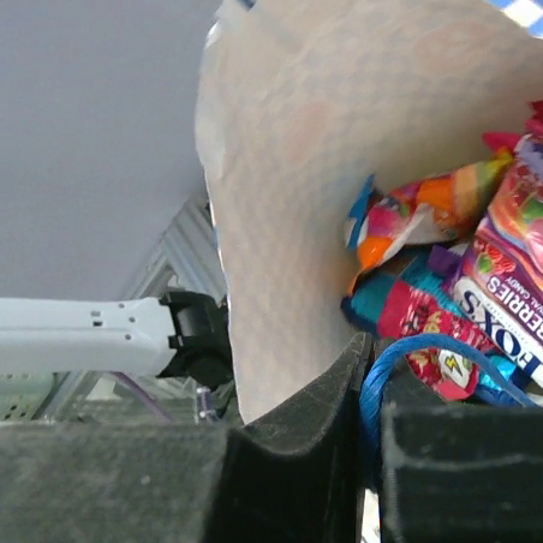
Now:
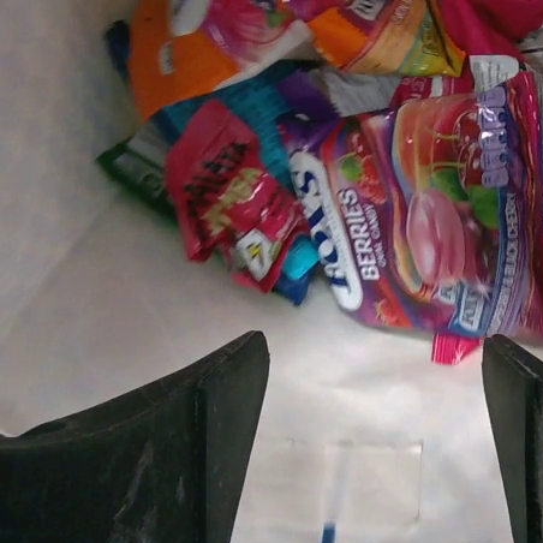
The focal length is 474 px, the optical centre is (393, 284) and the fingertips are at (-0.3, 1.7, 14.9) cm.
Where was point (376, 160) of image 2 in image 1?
[493, 243]
